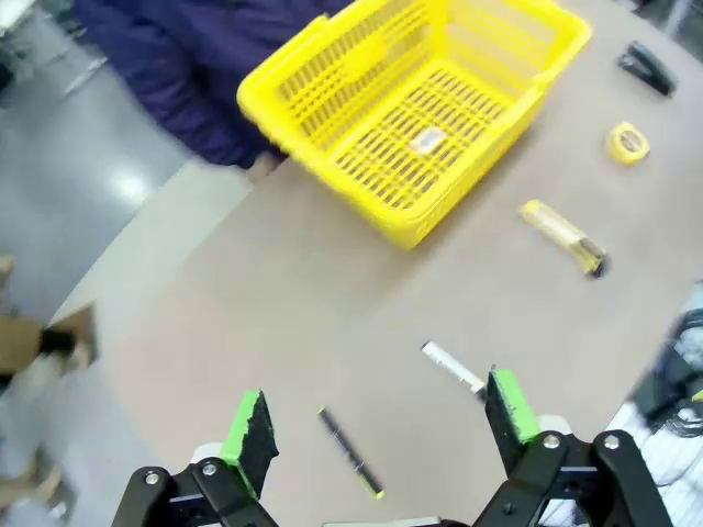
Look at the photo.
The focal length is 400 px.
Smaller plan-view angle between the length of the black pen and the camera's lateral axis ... 55 deg
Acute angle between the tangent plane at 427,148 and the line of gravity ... 88 deg
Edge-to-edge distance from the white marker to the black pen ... 137 millimeters
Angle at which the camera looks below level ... 71 deg
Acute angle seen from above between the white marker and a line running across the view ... 40 deg
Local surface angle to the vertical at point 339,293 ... 90 deg
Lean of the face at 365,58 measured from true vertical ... 8 deg
